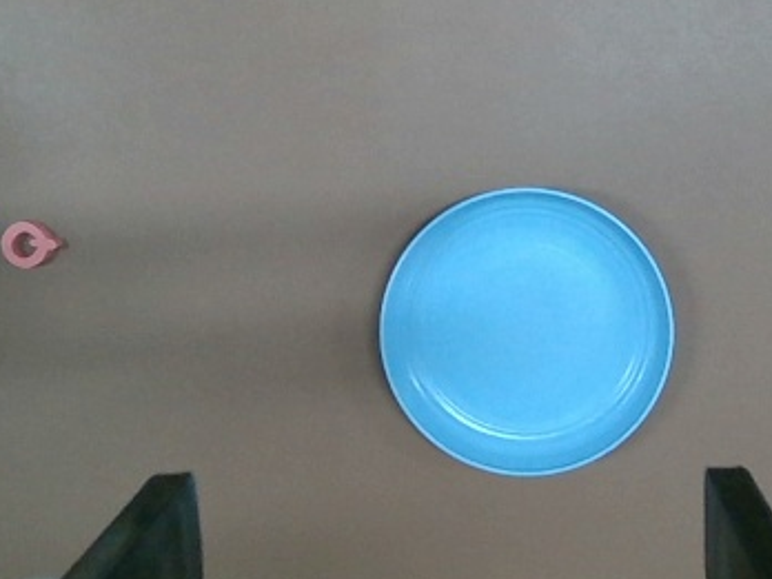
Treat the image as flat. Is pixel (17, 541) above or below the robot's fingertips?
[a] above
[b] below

b

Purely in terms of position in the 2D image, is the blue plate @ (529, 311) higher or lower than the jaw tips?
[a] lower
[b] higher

b

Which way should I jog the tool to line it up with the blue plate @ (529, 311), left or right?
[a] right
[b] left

a

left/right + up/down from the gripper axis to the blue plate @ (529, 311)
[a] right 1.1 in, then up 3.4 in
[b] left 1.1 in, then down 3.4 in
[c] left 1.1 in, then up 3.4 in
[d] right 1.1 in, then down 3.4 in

d

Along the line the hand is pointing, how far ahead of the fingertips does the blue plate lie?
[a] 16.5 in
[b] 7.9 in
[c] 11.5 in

a

